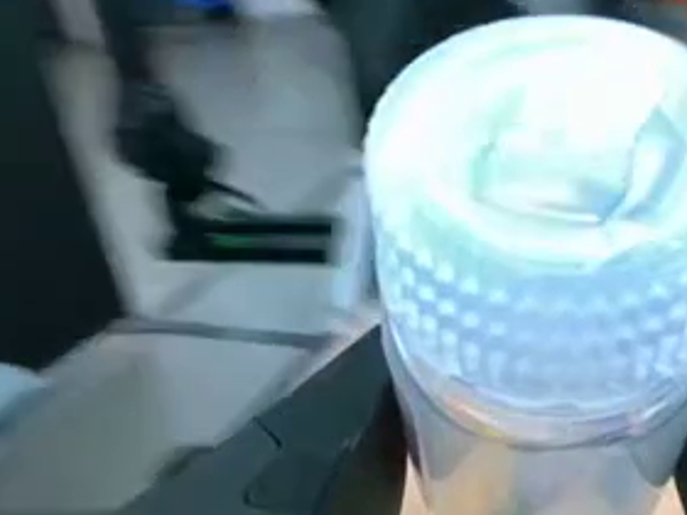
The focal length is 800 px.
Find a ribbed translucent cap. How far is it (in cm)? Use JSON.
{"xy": [572, 141], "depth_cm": 6.0}
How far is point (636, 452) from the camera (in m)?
0.072
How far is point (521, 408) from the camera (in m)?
0.063
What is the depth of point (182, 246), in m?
0.783
